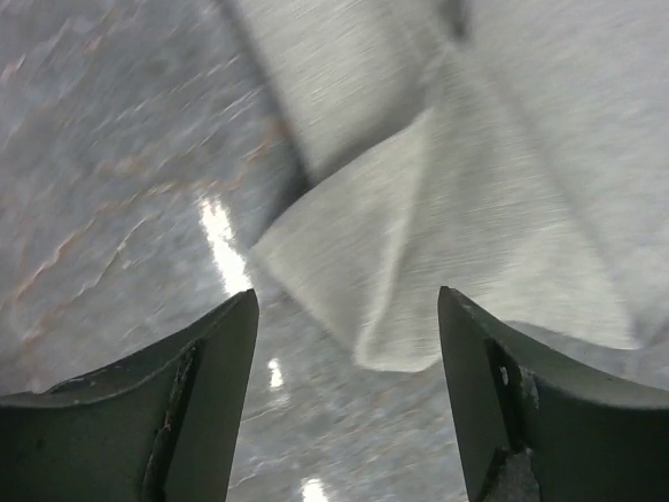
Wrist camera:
how far away is the spot at (503, 148) from the camera in this shot
I need it in millimetres. Just the number. 231
How far does the camera sit from the spot at (362, 205) (millimetres)? Just the number. 235
I'd like to know the distance between the spot at (543, 500) and the spot at (520, 56). I need it in millimetres. Just the number. 214
Which of the spot at (543, 500) or the spot at (207, 182) is the shorter distance from the camera? spot at (543, 500)
Range to the spot at (18, 145) (millimetres)? Just the number. 219
For this image, determine the depth of the spot at (51, 67). I need it in millimetres. Just the number. 212
distance from camera to the spot at (520, 56) (millimetres)? Just the number. 222
